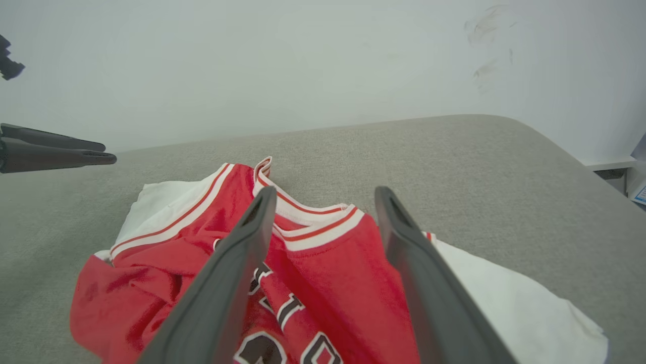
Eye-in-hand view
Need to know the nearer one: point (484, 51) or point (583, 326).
Pretty sure it's point (583, 326).
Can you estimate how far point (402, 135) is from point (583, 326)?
~282mm
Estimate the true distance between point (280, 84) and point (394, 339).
roughly 536mm
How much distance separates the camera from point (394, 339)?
The depth is 147mm.
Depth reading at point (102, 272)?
Point (102, 272) sits about 184mm away.
